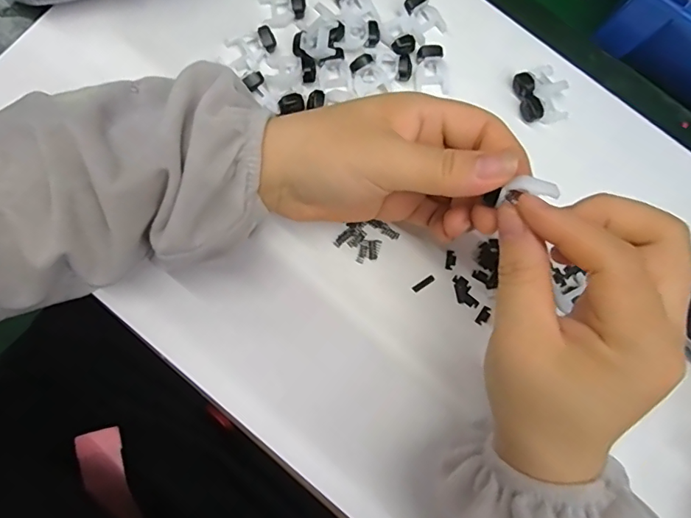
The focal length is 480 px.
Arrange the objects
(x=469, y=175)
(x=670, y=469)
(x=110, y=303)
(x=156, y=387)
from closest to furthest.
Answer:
(x=469, y=175), (x=110, y=303), (x=670, y=469), (x=156, y=387)

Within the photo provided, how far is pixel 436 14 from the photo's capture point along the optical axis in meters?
0.307

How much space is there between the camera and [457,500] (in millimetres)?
232

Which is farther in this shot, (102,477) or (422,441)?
(102,477)

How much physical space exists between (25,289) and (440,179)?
209 mm

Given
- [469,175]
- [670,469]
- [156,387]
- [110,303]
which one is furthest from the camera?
[156,387]

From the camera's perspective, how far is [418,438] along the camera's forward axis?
0.288m

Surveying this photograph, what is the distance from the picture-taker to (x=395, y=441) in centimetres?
29.0

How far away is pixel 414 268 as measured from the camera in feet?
0.983

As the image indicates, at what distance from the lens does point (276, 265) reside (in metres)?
0.284

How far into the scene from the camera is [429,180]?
0.675ft

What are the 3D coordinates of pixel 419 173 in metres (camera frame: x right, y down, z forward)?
(0.031, -0.037, 0.204)

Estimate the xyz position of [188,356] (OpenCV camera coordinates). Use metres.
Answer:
(-0.092, 0.056, 0.283)

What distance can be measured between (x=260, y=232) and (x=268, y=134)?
0.240ft

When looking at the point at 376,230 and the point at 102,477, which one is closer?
the point at 376,230

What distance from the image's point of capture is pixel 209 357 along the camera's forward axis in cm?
28.4

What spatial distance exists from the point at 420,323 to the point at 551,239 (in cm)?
11.9

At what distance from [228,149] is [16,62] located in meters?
0.189

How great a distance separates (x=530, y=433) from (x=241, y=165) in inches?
6.65

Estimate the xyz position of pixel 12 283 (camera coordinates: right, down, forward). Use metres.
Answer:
(-0.163, 0.012, 0.229)

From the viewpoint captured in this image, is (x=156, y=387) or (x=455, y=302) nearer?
(x=455, y=302)

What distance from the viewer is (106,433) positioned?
1.105 feet

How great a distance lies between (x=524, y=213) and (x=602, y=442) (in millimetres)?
95
